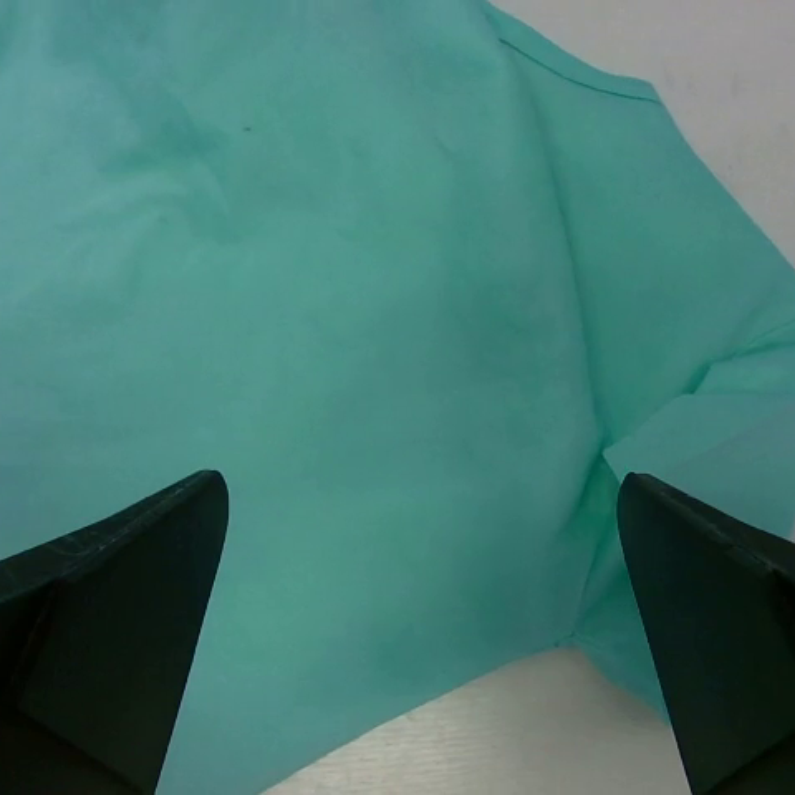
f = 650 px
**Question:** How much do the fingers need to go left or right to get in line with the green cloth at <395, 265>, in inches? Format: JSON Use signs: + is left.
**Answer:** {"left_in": 0.4}

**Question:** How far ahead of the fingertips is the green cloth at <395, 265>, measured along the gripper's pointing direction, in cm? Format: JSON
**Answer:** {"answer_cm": 16.6}

